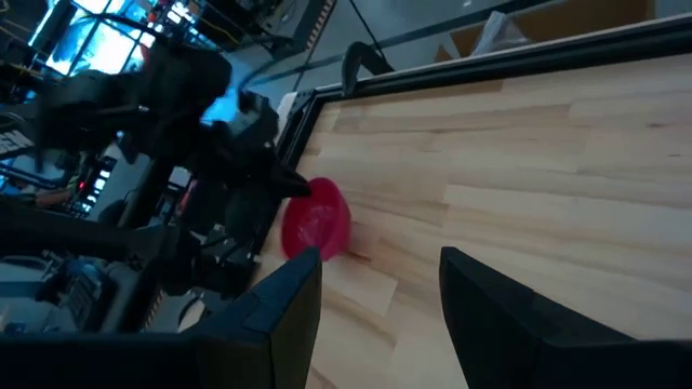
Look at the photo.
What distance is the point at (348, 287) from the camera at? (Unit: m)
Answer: 0.44m
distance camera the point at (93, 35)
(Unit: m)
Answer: 3.89m
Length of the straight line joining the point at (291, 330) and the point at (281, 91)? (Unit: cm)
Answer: 319cm
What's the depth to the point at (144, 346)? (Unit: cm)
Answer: 3cm
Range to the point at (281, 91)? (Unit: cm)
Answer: 306cm
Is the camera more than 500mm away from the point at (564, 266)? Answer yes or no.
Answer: no
